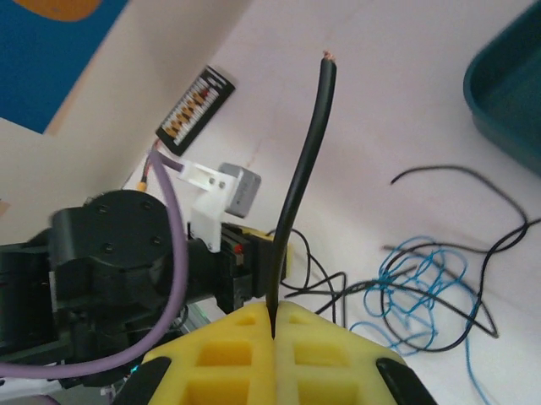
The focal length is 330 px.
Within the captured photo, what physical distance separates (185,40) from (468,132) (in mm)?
477

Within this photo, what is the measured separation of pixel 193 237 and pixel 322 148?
204 mm

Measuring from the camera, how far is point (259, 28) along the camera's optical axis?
20.88 inches

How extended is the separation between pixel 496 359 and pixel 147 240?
0.307 m

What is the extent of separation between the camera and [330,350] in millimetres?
72

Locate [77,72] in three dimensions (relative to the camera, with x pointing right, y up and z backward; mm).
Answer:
(-286, 195, -492)

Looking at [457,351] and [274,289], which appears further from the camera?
[457,351]

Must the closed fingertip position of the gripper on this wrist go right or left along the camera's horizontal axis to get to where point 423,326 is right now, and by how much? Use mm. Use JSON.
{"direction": "right", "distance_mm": 148}

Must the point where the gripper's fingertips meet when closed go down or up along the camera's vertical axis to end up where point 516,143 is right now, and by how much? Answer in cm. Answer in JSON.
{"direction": "up", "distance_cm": 8.2}

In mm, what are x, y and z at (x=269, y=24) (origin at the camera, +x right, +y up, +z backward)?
(1, 281, -522)

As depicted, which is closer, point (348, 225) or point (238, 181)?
point (238, 181)

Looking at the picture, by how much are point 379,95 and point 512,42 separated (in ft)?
0.442

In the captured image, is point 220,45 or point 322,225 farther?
point 220,45

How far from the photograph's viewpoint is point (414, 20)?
1.334ft

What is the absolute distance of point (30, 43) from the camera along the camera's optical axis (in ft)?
1.432

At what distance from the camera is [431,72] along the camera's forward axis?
0.380 meters

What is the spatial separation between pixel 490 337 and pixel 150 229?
302 mm

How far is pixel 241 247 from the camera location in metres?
0.282

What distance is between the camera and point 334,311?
0.361 m

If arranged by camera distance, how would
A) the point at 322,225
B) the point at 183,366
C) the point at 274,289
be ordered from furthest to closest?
the point at 322,225, the point at 274,289, the point at 183,366

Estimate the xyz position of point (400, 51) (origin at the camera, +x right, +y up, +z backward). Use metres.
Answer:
(0.161, 0.185, -0.405)

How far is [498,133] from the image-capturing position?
0.280 m

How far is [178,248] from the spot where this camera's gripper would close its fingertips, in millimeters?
105

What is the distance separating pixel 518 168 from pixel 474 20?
183mm

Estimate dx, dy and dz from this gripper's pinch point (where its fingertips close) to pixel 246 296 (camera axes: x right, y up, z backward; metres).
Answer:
(-0.021, -0.047, -0.192)

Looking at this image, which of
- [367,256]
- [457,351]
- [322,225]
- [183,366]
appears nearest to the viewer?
[183,366]

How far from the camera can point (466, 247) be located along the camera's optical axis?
31.9cm
